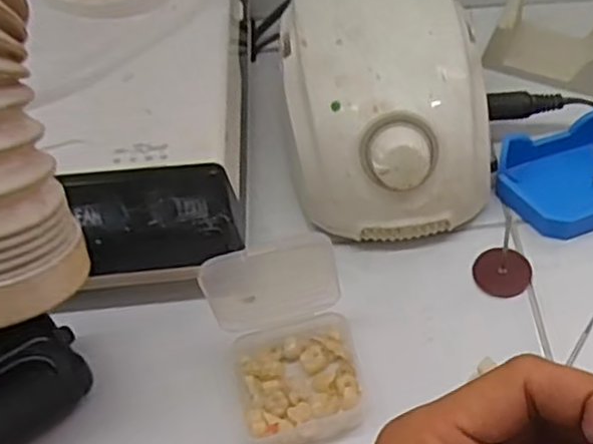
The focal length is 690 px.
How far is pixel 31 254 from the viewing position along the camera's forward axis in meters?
0.23

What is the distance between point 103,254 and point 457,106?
0.575 feet

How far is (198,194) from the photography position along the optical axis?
328 millimetres

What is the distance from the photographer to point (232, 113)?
364 millimetres

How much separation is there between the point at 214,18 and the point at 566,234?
218mm

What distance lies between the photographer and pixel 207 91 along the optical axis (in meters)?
0.36

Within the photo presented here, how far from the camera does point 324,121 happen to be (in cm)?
34.2

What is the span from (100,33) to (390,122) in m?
0.15

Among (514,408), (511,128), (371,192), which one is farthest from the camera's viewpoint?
(511,128)

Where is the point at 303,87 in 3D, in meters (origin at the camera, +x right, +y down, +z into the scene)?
(0.006, -0.065, 0.352)

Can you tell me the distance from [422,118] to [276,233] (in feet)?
0.33

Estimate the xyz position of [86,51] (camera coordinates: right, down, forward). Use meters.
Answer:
(-0.095, -0.080, 0.378)

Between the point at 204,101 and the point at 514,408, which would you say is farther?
the point at 204,101

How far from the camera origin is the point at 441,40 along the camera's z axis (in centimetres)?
34.9

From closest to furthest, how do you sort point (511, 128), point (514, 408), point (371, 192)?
point (514, 408), point (371, 192), point (511, 128)

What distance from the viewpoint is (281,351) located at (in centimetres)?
33.2

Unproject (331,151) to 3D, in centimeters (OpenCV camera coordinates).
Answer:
(1.9, -3.3, 34.1)

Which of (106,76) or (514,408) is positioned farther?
(106,76)

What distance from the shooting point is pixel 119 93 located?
36.3 cm

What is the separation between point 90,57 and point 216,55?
5.8 cm

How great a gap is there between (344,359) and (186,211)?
0.10 m

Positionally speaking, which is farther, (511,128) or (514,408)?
(511,128)

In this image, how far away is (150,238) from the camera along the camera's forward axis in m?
0.33
